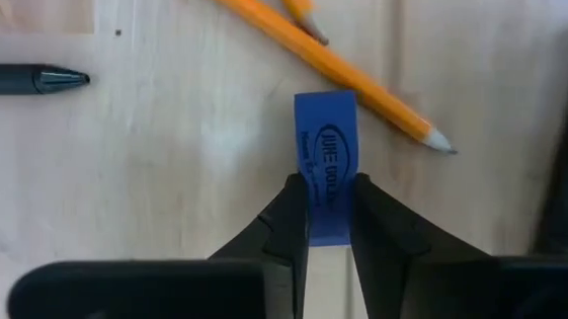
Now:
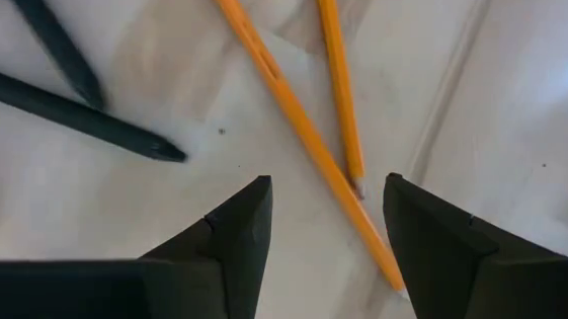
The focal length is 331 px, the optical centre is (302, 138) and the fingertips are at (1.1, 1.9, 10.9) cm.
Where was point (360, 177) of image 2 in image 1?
[311, 16]
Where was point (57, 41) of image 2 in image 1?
out of view
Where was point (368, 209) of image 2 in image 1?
[341, 52]
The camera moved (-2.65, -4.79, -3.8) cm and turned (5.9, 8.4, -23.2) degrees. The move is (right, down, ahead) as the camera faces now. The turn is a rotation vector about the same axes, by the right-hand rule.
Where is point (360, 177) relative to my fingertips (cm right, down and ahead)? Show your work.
Same point in image 1: (311, 16)
Lens distortion: small
Corrected for the turn = (311, 16) rotated by (-5.9, -8.4, 23.2) degrees = (303, 56)
Shift in y = 56 - 177 = -121 px
Pixels from centre = 56 - 138 = -82 px
Depth = (focal length * move down - pixels from centre * move ahead) / shift = (331 * (-4.79) - (-82) * (-3.8)) / (-121) = (-1585.49 - 311.6) / (-121) = -1897.09 / (-121) = 15.7 cm
Right of the camera = (x - centre x) * depth / focal length = (360 - 302) * 15.7 / 331 = 2.8 cm
Down from the camera = (y - centre y) * depth / focal length = (177 - 138) * 15.7 / 331 = 1.8 cm
Offset = (right, down, depth) - fingertips = (2.8, 1.8, 15.7) - (1.1, 1.9, 10.9) = (1.7, -0.1, 4.8) cm
Between the fingers? no
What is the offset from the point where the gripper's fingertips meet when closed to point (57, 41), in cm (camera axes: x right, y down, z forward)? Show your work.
Same point in image 1: out of view, so can't triangulate
Depth ≈ 12.3 cm
Right of the camera ≈ -9.3 cm
Down from the camera ≈ -3.7 cm
Offset = (right, down, depth) - fingertips = (-9.3, -3.7, 12.3) - (1.1, 1.9, 10.9) = (-10.4, -5.6, 1.4) cm
Between the fingers? no
